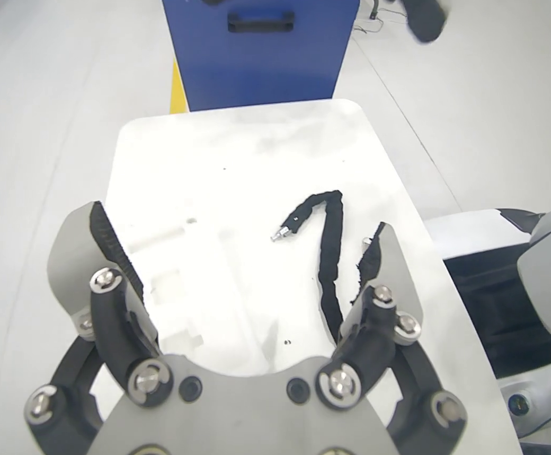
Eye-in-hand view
nearer to lens (point column 54, row 64 / point column 96, row 154)	point column 96, row 154
depth reading for point column 48, row 392	0.2 feet
farther from viewpoint point column 17, row 82 vs point column 163, row 134	point column 17, row 82
estimated 3D distance, point column 421, row 200 to point column 17, row 82	9.1 feet
camera range to point column 421, row 200	4.3 feet
distance from camera to point column 490, row 306	2.5 feet
